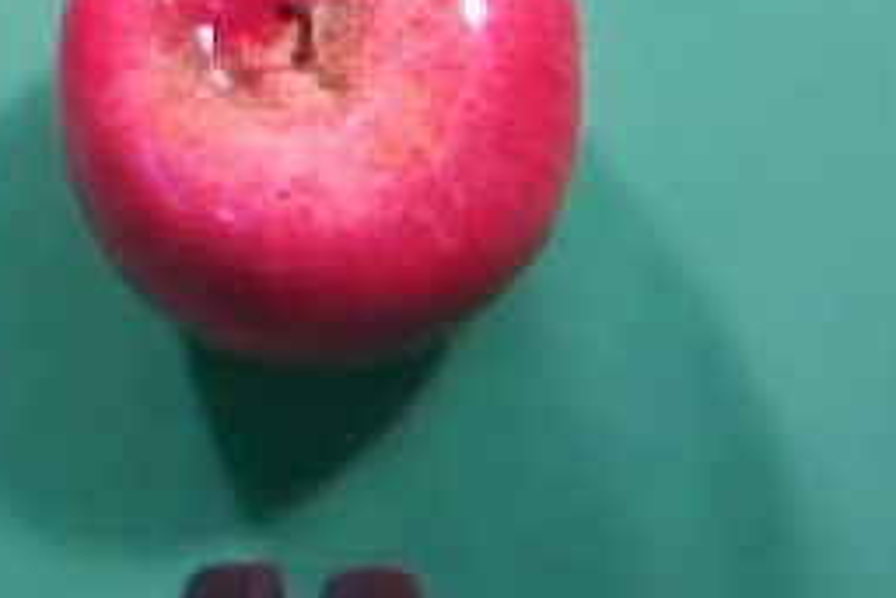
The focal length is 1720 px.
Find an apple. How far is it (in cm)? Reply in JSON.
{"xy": [316, 85], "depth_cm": 22.9}
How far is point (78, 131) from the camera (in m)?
0.231
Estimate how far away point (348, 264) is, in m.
0.221
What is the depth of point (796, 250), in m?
0.284
